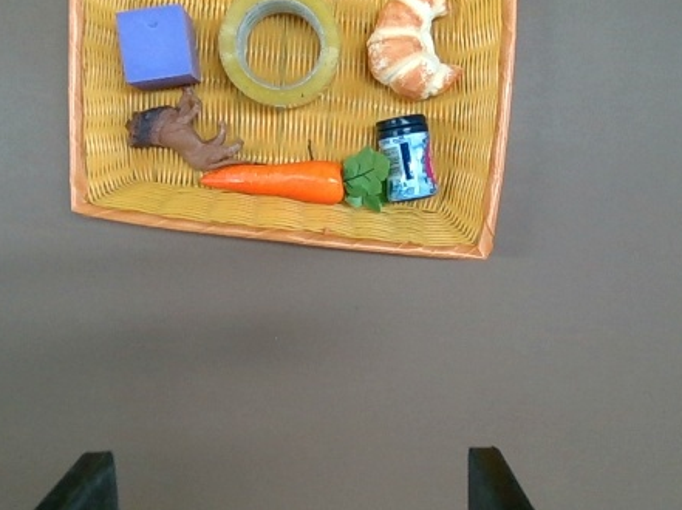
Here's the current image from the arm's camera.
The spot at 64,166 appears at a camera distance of 603 mm.
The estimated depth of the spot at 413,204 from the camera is 611 mm.
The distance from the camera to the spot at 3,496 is 650 mm.
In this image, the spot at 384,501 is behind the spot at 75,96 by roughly 126 mm.
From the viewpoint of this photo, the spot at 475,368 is 635 mm away.
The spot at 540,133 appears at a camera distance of 601 mm.
